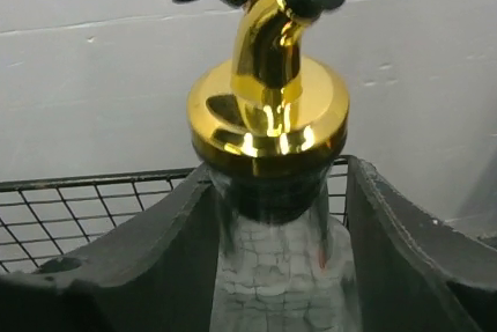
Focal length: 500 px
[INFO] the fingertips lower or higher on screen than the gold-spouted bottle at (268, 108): Lower.
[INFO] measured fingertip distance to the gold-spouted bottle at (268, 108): 45 mm.
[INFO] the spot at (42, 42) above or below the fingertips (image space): Above.
